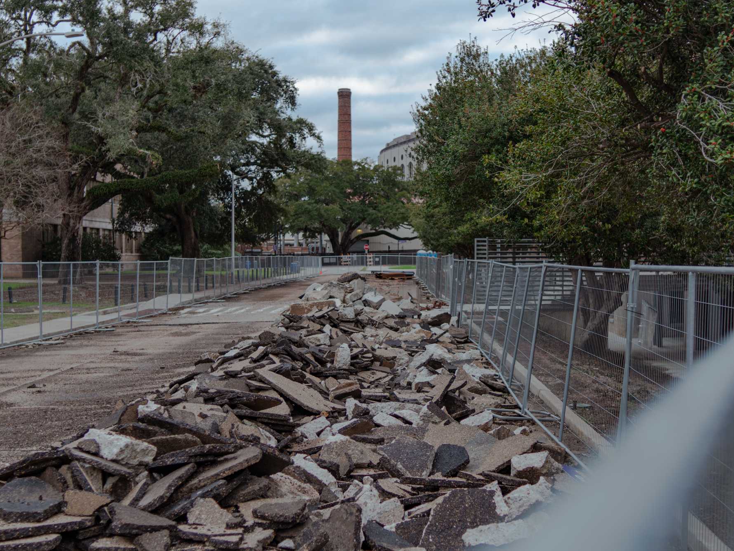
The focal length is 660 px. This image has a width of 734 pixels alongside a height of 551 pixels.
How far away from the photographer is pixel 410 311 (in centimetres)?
1942

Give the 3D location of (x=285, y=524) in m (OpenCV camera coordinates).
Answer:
(-0.58, 1.76, 4.71)

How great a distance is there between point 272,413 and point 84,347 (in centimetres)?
1024

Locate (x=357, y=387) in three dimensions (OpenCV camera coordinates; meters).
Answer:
(-0.13, 1.51, 8.97)

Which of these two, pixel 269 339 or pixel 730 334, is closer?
pixel 730 334

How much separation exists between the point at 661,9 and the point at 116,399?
10.5 meters

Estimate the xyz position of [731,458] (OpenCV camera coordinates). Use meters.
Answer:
(1.26, 0.63, 2.27)

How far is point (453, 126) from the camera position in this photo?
2379 cm

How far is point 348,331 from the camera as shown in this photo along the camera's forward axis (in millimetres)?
14807

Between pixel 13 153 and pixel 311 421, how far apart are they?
77.2 ft

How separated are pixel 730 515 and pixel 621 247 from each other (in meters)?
18.1

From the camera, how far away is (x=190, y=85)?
32986 millimetres

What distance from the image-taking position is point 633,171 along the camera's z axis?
13.7 meters

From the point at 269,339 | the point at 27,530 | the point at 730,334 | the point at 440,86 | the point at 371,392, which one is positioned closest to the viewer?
the point at 730,334

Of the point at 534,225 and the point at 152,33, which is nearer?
the point at 534,225

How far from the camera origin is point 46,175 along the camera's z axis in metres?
27.1

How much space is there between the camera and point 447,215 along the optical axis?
33.7 metres

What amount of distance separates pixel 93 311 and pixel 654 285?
1786 cm

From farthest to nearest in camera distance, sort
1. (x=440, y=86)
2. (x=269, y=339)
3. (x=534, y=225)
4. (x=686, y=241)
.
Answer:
(x=440, y=86) → (x=534, y=225) → (x=686, y=241) → (x=269, y=339)

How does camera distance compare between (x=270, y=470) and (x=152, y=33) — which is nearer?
(x=270, y=470)

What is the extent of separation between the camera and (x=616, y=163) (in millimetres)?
12917

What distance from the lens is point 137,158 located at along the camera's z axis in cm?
3278

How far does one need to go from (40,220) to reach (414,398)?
2383 cm
